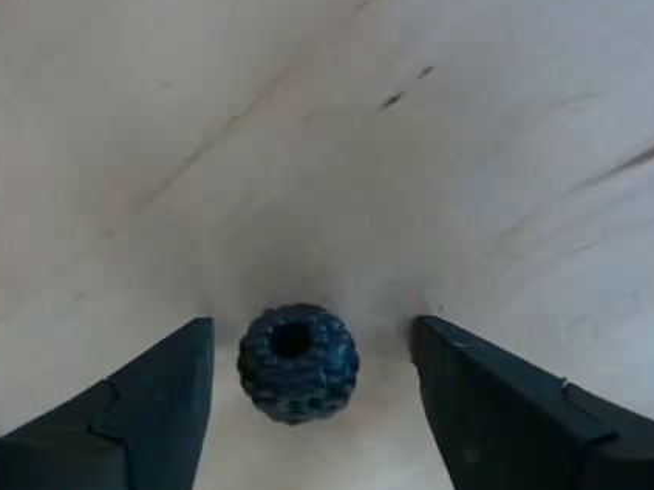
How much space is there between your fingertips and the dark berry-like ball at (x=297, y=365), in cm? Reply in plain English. Something like 1.5 centimeters.
